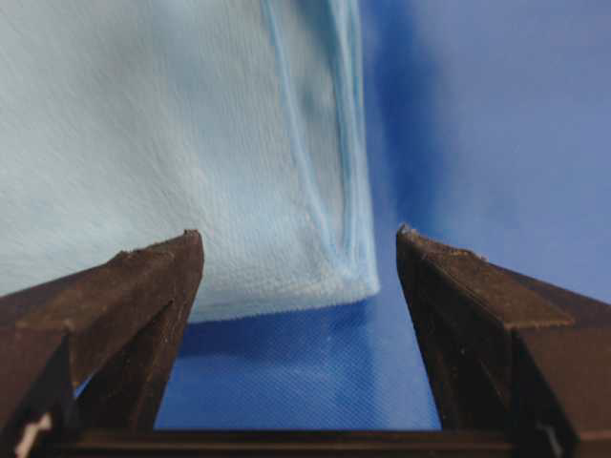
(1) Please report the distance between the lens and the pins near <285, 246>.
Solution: I don't see the pins anywhere in the frame.
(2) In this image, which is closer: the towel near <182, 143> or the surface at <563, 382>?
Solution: It looks like the surface at <563, 382> is nearer.
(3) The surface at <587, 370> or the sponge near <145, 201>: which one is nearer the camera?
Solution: The camera can't see the sponge from here.
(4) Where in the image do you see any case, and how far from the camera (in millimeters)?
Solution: I can't see the case here.
